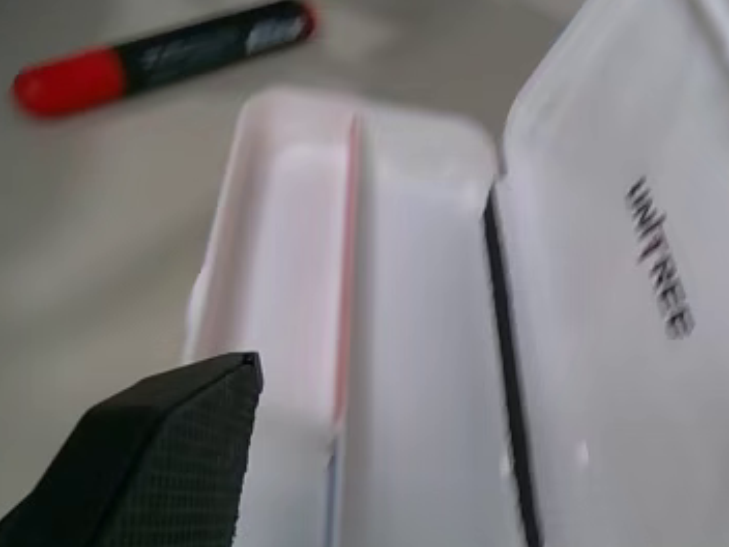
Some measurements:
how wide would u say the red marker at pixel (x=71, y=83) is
Roughly 17 millimetres

